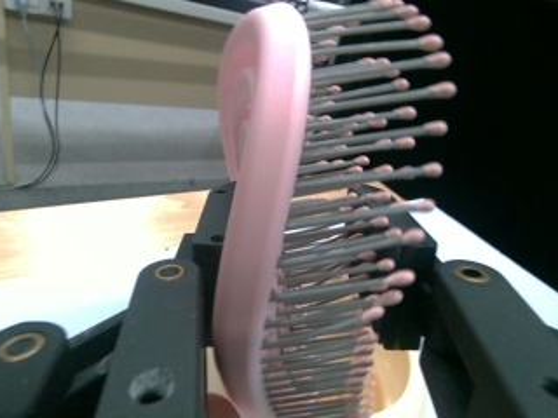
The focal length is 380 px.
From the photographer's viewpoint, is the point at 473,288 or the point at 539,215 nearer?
the point at 473,288

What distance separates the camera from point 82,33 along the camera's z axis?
1172mm

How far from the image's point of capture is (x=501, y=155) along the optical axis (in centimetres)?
105.8

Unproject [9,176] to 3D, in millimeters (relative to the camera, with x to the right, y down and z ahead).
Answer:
(-1008, -121, 1351)

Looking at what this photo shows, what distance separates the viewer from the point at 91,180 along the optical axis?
151.2cm

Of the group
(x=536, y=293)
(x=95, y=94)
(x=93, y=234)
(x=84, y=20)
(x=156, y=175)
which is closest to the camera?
(x=93, y=234)

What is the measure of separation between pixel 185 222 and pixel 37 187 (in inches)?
51.43

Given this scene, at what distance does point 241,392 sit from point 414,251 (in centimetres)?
4.8

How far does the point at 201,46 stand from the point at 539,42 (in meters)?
1.056

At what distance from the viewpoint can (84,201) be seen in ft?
4.583

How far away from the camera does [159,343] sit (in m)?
0.056

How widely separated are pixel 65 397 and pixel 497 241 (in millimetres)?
1233

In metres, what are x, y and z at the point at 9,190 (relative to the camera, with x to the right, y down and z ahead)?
(-0.988, -0.067, 1.324)

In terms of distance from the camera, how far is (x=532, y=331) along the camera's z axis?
60mm

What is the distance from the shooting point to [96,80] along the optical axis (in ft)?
4.184

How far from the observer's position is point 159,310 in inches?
2.50

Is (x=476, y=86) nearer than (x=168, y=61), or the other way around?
(x=476, y=86)
